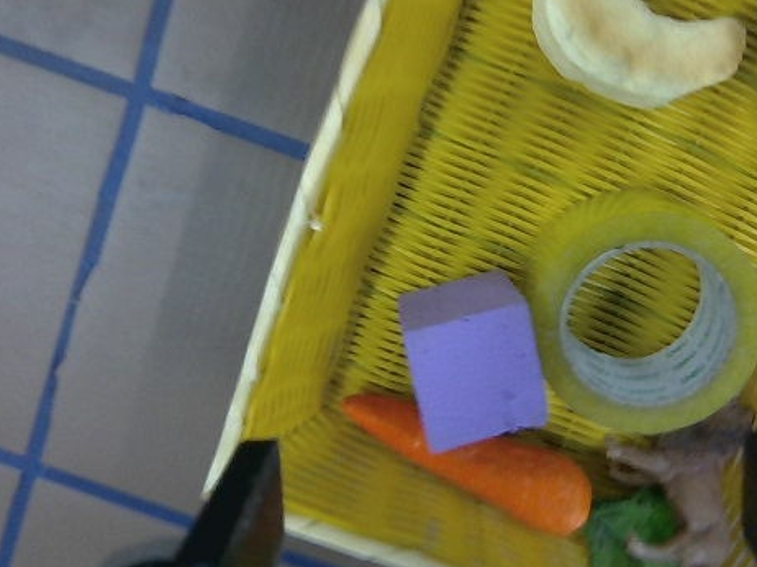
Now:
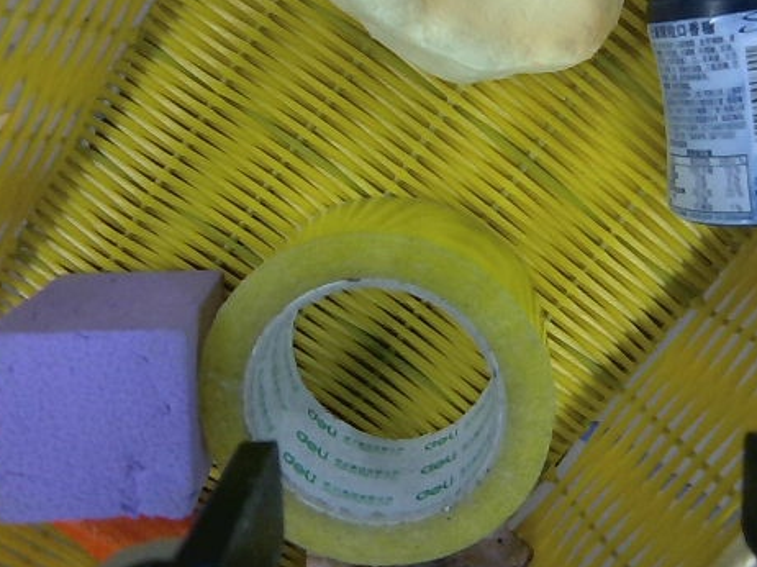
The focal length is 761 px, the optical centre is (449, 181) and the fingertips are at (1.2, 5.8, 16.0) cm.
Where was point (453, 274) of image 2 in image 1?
[683, 229]
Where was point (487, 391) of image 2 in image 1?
[700, 307]
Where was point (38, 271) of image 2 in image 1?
[378, 298]
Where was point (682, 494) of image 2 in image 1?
out of view
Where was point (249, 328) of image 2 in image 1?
[558, 294]
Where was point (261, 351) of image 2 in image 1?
[565, 308]
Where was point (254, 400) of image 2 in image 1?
[565, 342]
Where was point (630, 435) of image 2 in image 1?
out of view
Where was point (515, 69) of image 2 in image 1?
[689, 91]
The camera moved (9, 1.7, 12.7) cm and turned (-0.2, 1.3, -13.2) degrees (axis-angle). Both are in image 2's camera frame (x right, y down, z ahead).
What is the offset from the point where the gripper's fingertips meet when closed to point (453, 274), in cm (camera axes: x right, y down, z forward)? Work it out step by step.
In image 1: (683, 229)
Lens distortion: small
Corrected for the turn = (683, 229) rotated by (0.2, -1.3, 13.2) degrees = (648, 276)
Shift in x = 648 - 453 = 195 px
Pixels from centre = 648 - 449 = 199 px
Depth = (focal length * move right - pixels from centre * move ahead) / shift = (761 * 9 - 199 * 12.7) / 195 = (6849 - 2527.3) / 195 = 4321.7 / 195 = 22.2 cm
Right of the camera = (x - centre x) * depth / focal length = (453 - 449) * 22.2 / 761 = 0.1 cm
Down from the camera = (y - centre y) * depth / focal length = (274 - 181) * 22.2 / 761 = 2.7 cm
From the fingertips = (right, down, depth) - fingertips = (0.1, 2.7, 22.2) - (1.2, 5.8, 16.0) = (-1.1, -3.1, 6.2) cm
Between the fingers? no
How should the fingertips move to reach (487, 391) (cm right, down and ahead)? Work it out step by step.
In image 1: (700, 307)
Lens distortion: small
Corrected for the turn = (700, 307) rotated by (0.2, -1.3, 13.2) degrees = (646, 355)
Shift in x = 646 - 487 = 159 px
Pixels from centre = 646 - 449 = 197 px
Depth = (focal length * move right - pixels from centre * move ahead) / shift = (761 * 9 - 197 * 12.7) / 159 = (6849 - 2501.9) / 159 = 4347.1 / 159 = 27.3 cm
Right of the camera = (x - centre x) * depth / focal length = (487 - 449) * 27.3 / 761 = 1.4 cm
Down from the camera = (y - centre y) * depth / focal length = (391 - 181) * 27.3 / 761 = 7.5 cm
From the fingertips = (right, down, depth) - fingertips = (1.4, 7.5, 27.3) - (1.2, 5.8, 16.0) = (0.2, 1.7, 11.3) cm
Between the fingers? no
